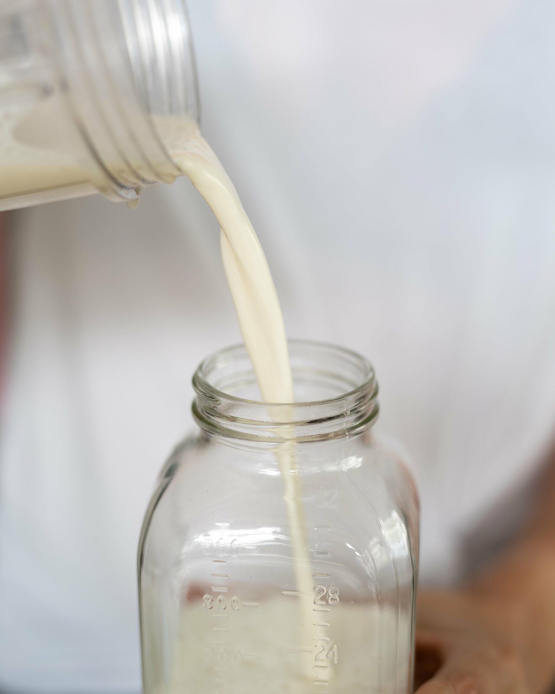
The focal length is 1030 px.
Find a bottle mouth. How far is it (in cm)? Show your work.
Pixel: (299, 420)
Edges: (195, 398), (377, 393)
Span in pixels = sqrt((377 - 195)^2 + (398 - 393)^2) = 182 px
Real span: about 7.0 cm
Distance from the camera = focal length * real span / span in pixels = 1030 * 7.0 / 182 = 39.6 cm
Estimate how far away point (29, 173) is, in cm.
33.9
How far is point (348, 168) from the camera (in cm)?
52.3
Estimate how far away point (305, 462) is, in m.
0.386
